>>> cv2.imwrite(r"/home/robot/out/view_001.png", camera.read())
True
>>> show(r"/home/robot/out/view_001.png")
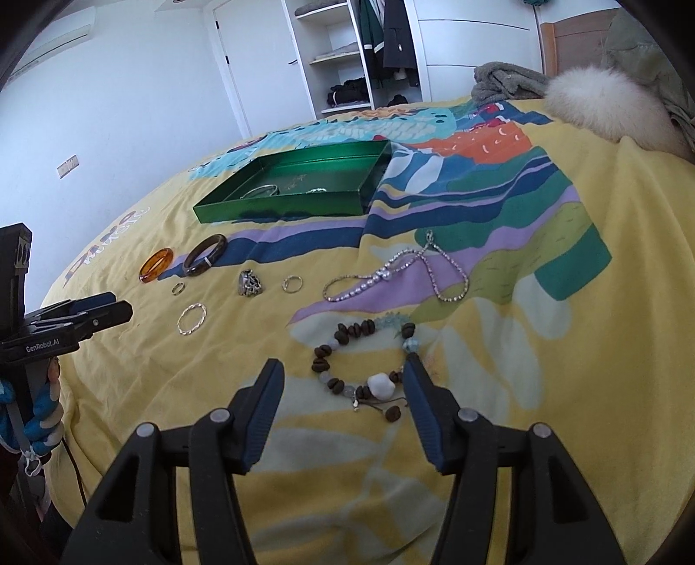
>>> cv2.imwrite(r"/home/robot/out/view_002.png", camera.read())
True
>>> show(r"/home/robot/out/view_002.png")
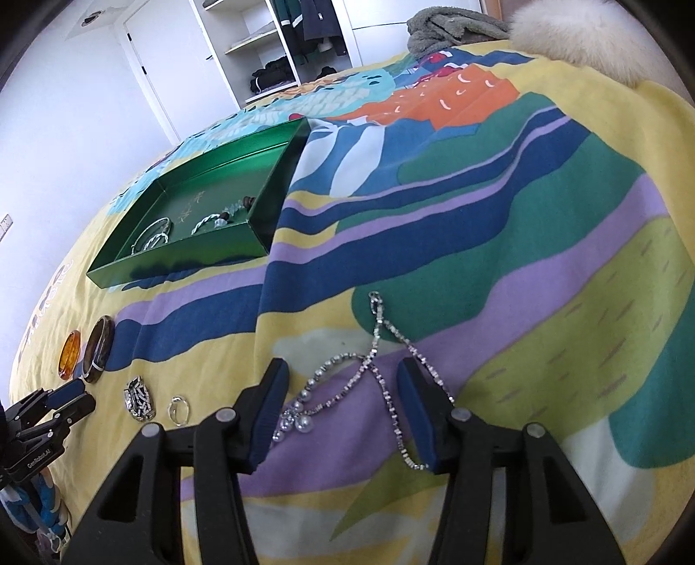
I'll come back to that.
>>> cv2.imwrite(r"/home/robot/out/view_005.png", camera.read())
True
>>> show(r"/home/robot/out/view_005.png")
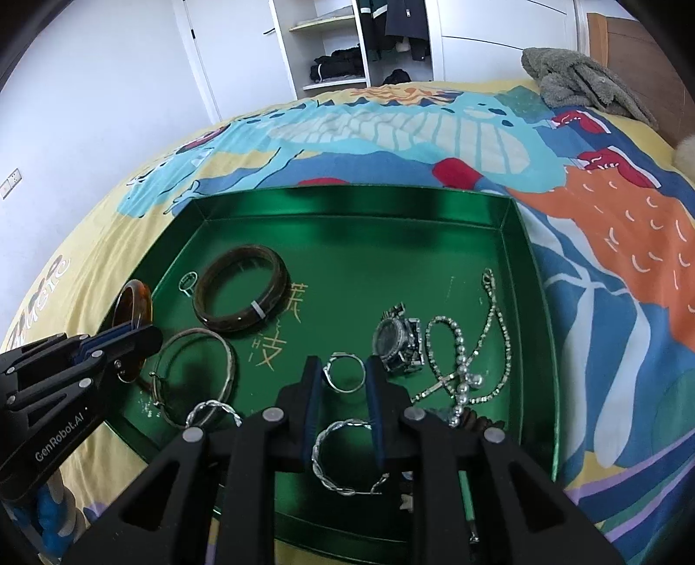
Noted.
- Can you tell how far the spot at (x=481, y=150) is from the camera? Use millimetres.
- 258 mm.
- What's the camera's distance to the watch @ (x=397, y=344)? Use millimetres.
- 124 mm.
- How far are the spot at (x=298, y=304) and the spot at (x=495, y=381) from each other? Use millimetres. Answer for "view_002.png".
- 102 mm.
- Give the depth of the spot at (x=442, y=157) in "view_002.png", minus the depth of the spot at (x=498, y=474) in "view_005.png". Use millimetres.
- 125 mm.
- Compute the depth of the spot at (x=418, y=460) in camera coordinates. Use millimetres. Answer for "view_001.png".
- 115 mm.
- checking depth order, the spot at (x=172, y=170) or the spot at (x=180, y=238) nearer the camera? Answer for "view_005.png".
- The spot at (x=180, y=238).
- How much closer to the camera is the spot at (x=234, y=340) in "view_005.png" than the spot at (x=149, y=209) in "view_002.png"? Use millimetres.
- 189 mm.
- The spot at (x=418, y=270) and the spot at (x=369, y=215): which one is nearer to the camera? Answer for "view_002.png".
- The spot at (x=418, y=270).
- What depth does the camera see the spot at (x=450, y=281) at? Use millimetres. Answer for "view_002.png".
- 119 mm.
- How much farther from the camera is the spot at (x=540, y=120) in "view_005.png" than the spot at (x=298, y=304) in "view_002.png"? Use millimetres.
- 176 mm.
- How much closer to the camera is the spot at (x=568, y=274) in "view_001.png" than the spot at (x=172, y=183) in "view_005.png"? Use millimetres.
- 260 mm.
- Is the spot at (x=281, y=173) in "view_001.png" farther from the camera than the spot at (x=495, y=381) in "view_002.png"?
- Yes.
